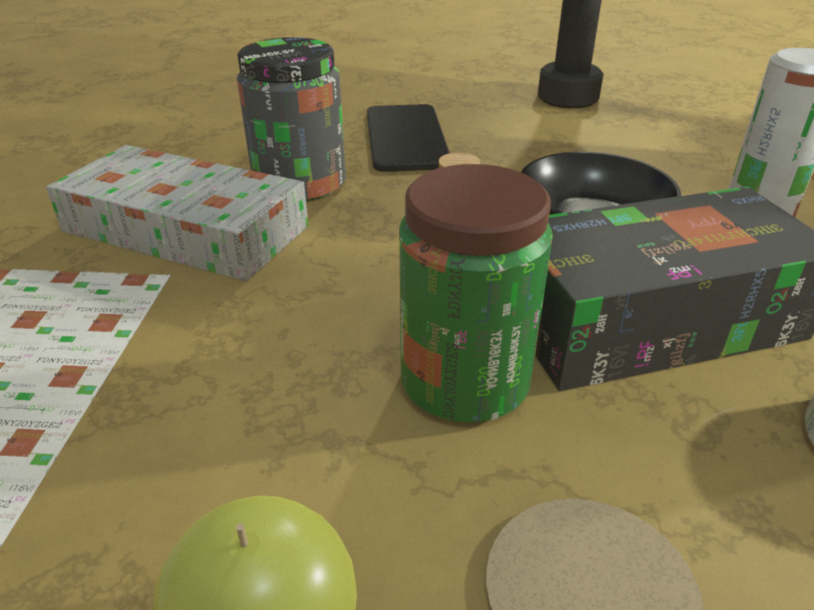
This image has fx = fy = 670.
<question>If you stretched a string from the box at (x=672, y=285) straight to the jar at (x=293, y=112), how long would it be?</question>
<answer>Roughly 12.5 inches.</answer>
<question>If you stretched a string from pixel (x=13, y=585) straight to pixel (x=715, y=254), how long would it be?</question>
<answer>Roughly 15.6 inches.</answer>
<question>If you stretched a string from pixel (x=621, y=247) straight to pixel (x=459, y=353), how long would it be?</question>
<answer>Roughly 5.2 inches.</answer>
